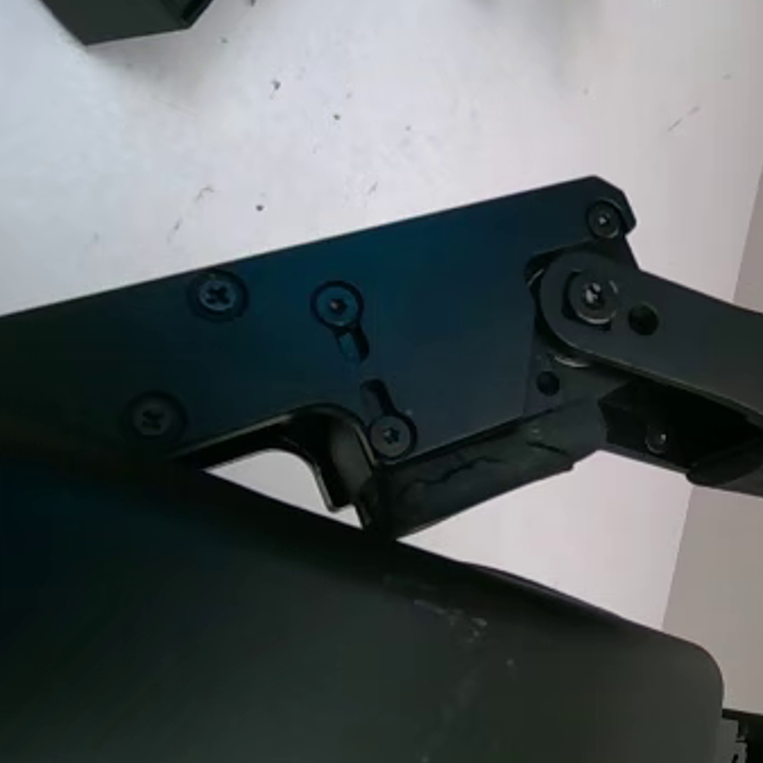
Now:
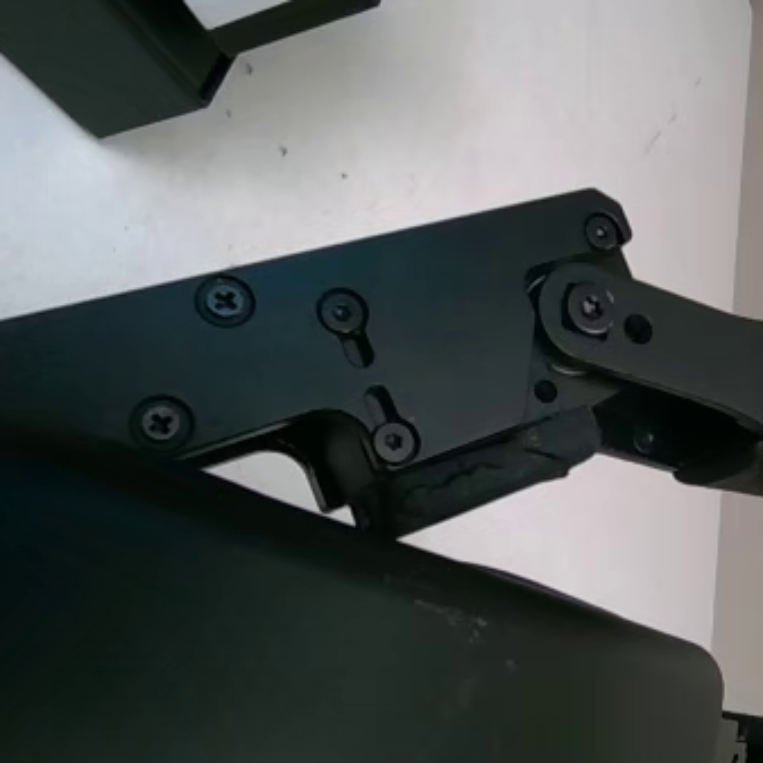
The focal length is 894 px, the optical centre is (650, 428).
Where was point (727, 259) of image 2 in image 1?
[737, 249]
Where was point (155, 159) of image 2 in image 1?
[140, 72]
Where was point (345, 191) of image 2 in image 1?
[336, 132]
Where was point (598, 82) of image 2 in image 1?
[621, 62]
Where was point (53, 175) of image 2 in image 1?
[32, 73]
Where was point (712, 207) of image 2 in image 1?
[726, 202]
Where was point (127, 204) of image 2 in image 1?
[107, 113]
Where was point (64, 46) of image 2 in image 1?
out of view
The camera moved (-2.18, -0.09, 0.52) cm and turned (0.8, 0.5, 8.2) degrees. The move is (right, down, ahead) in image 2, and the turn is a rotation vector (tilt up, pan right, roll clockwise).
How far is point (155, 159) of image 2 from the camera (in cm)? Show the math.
In image 1: (140, 72)
Lens distortion: too large to triangulate
Depth by eye ≈ 24.5 cm
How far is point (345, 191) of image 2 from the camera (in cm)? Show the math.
In image 1: (336, 132)
Lens distortion: small
With the camera's turn undone = (336, 132) rotated by (-0.8, -0.5, -8.2) degrees = (290, 193)
Shift in x = 290 - 345 = -55 px
Pixels from centre = 290 - 650 = -360 px
Depth = (focal length * move right - pixels from centre * move ahead) / shift = (894 * (-2.18) - (-360) * 0.52) / (-55) = (-1948.92 - (-187.2)) / (-55) = -1761.72 / (-55) = 32.0 cm
